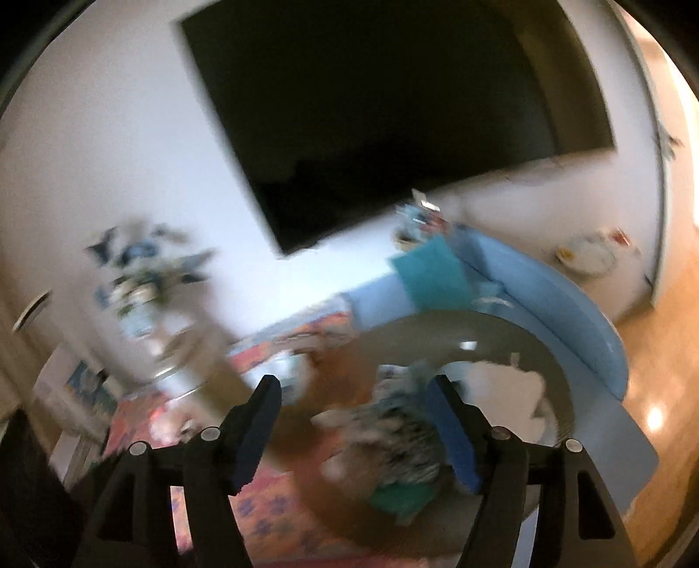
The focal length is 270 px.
<question>Estimate the distance between the camera and the point at (217,275). I need it in cm.</question>
<answer>Approximately 56 cm</answer>
<question>Estimate the distance between the camera and the point at (432,485). I need it in cm.</question>
<answer>Approximately 21 cm</answer>
<question>Estimate the distance between the camera and the point at (409,465). I need it in cm.</question>
<answer>Approximately 22 cm</answer>
<question>Estimate the distance between the camera and the point at (438,469). I need it in cm.</question>
<answer>Approximately 21 cm</answer>
<question>Estimate the distance between the camera and the point at (444,284). I need it in cm.</question>
<answer>Approximately 43 cm</answer>
<question>Estimate the distance between the camera and the point at (270,202). I need it in cm.</question>
<answer>Approximately 42 cm</answer>
<question>the depth at the point at (301,357)? I need it in cm.</question>
<answer>Approximately 39 cm</answer>
